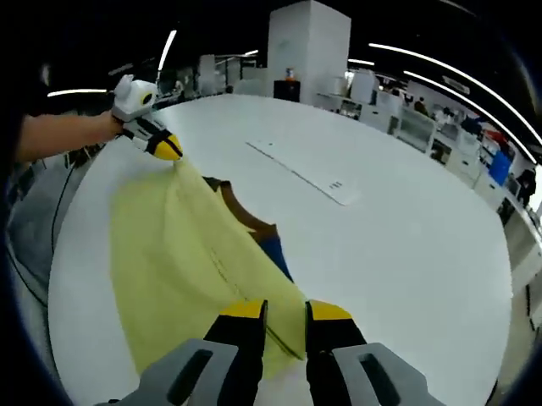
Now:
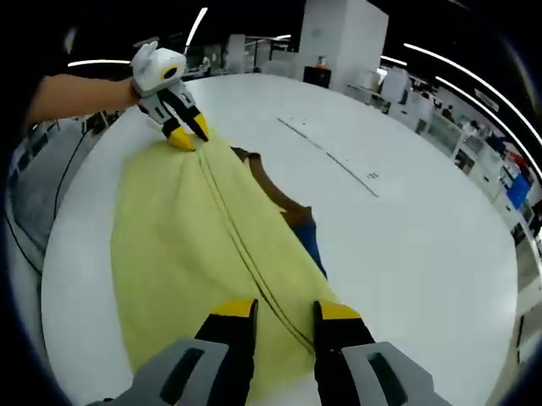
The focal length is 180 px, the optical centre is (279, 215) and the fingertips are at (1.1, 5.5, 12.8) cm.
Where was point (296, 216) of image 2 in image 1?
[263, 234]
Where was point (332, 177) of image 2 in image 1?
[296, 193]
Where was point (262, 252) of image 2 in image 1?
[236, 267]
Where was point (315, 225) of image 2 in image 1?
[279, 240]
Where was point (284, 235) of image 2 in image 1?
[255, 252]
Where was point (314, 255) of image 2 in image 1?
[281, 265]
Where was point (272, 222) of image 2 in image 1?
[244, 242]
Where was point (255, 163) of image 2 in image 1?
[226, 190]
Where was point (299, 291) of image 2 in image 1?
[276, 301]
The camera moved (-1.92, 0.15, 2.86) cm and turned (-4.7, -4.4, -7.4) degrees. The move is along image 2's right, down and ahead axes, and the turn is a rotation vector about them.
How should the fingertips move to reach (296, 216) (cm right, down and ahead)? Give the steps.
In image 1: (263, 234)
Lens distortion: small
With the camera's turn undone = (263, 234) rotated by (4.7, 4.4, 7.4) degrees = (276, 218)
Shift in x = 276 - 296 = -20 px
Pixels from centre = 276 - 279 = -3 px
Depth = (focal length × move right - pixels from centre × move ahead) / shift = (180 × (-1.92) - (-3) × 2.86) / (-20) = (-345.6 - (-8.58)) / (-20) = -337.02 / (-20) = 16.9 cm
Right of the camera = (x - centre x) × depth / focal length = (296 - 279) × 16.9 / 180 = 1.6 cm
Down from the camera = (y - centre y) × depth / focal length = (216 - 215) × 16.9 / 180 = 0.1 cm
From the fingertips = (right, down, depth) - fingertips = (1.6, 0.1, 16.9) - (1.1, 5.5, 12.8) = (0.5, -5.4, 4.1) cm
Between the fingers? no
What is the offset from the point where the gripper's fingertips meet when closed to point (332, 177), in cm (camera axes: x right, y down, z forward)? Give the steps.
In image 1: (296, 193)
Lens distortion: too large to triangulate
Estimated depth ≈ 22.7 cm
Right of the camera ≈ 7.0 cm
Down from the camera ≈ -5.1 cm
From the fingertips = (right, down, depth) - fingertips = (7.0, -5.1, 22.7) - (1.1, 5.5, 12.8) = (5.9, -10.6, 9.9) cm
Between the fingers? no
